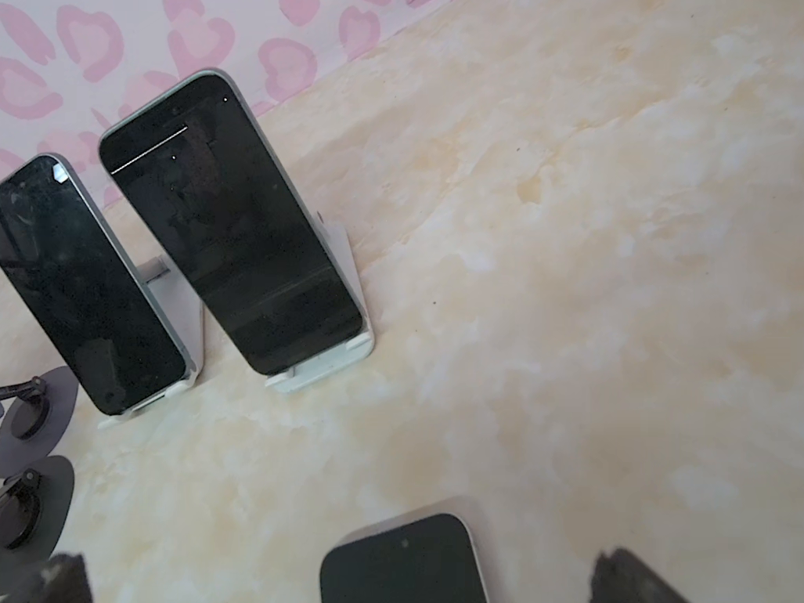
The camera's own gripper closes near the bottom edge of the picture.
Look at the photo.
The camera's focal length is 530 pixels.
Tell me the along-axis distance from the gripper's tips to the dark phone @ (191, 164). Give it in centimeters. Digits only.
17.7

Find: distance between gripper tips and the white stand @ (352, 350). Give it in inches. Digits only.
7.7

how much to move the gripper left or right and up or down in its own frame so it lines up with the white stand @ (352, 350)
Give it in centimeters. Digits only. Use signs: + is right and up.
(0.8, -7.3)

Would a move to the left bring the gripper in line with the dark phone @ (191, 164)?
yes

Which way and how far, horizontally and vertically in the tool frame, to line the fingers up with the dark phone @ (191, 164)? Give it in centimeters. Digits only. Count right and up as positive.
(-6.8, 2.5)

